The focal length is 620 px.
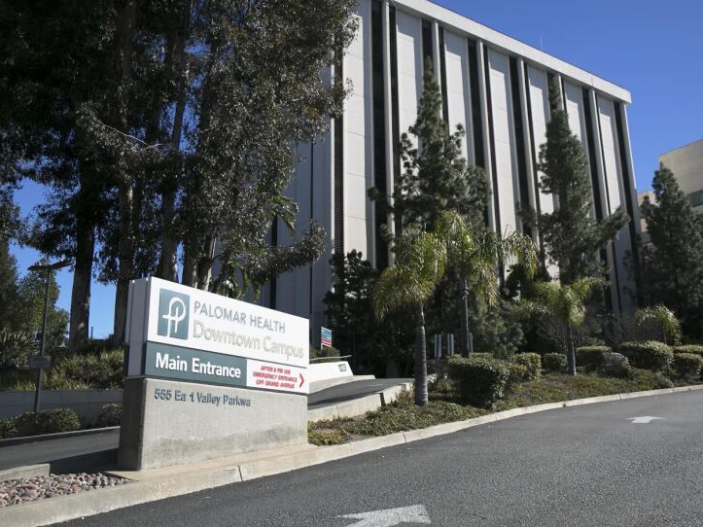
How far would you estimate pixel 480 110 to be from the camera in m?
46.5

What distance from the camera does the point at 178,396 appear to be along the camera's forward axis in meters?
8.45

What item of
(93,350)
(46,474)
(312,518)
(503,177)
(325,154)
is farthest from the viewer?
(503,177)

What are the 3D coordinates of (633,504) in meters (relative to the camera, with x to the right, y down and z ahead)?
(2.70, 2.31, 5.86)

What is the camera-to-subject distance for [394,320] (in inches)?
1304

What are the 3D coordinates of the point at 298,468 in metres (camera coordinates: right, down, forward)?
(-0.76, 2.96, 9.05)

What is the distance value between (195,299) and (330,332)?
22.1 m

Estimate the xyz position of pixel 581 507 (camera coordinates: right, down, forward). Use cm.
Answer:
(220, 232, 585)

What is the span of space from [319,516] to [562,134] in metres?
37.7

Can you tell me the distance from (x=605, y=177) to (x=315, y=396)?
138ft

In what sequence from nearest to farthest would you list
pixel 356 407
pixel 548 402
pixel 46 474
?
pixel 46 474 → pixel 356 407 → pixel 548 402

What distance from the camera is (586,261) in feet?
132

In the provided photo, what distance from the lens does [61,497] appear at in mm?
6478

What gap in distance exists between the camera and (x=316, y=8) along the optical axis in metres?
22.5

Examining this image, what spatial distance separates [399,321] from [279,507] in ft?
88.2

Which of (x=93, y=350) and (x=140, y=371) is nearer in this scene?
(x=140, y=371)

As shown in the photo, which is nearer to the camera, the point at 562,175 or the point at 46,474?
the point at 46,474

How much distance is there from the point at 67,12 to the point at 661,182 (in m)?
41.1

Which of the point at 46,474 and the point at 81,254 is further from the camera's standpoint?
the point at 81,254

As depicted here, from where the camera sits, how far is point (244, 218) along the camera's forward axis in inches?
767

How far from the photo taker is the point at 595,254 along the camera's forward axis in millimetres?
41368

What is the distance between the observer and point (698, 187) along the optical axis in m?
58.0

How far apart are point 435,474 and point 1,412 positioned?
17.1 metres
